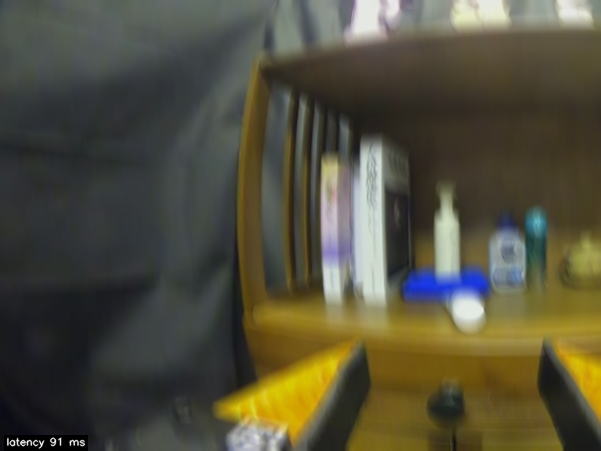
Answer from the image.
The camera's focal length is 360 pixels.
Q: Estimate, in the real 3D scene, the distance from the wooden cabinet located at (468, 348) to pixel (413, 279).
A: 22.8 cm
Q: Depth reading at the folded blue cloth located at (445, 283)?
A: 50.2 cm
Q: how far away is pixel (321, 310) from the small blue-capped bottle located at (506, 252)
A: 30.8 cm
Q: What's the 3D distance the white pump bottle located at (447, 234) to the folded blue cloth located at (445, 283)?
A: 10.2 cm
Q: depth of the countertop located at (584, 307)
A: 33.2 cm
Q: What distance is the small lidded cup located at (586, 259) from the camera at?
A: 42.5 cm
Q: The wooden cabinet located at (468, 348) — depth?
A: 30.8 cm
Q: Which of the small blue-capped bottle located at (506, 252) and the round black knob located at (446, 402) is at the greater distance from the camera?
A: The small blue-capped bottle
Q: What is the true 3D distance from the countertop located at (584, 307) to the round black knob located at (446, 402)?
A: 23.3 cm
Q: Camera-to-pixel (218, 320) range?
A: 99.9 cm
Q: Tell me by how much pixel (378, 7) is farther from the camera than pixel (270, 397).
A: 116.7 cm
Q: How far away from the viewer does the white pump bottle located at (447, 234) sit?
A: 55.0 cm
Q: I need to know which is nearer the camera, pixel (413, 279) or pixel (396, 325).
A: Pixel (396, 325)
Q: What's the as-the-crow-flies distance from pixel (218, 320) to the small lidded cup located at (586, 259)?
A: 93.4 cm
